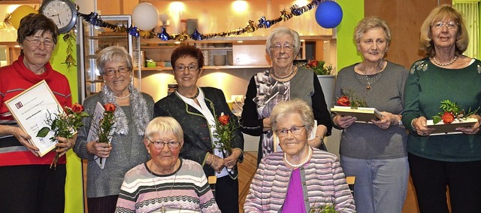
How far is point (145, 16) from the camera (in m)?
6.426
